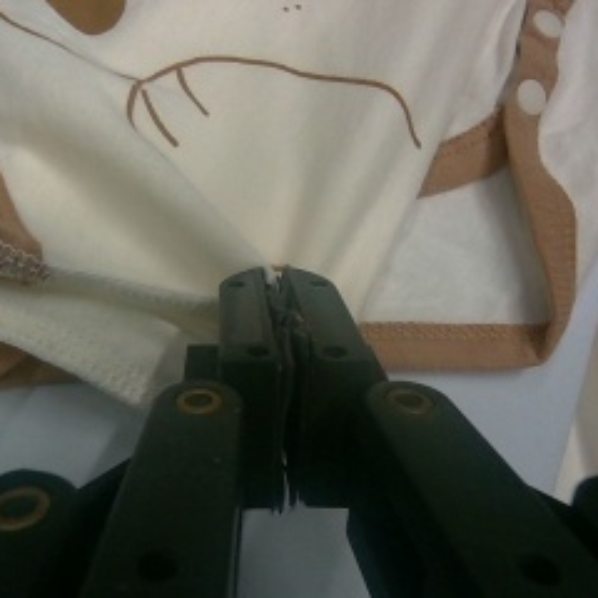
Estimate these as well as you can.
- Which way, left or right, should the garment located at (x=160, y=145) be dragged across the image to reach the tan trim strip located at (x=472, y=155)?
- right
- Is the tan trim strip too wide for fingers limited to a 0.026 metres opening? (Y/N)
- N
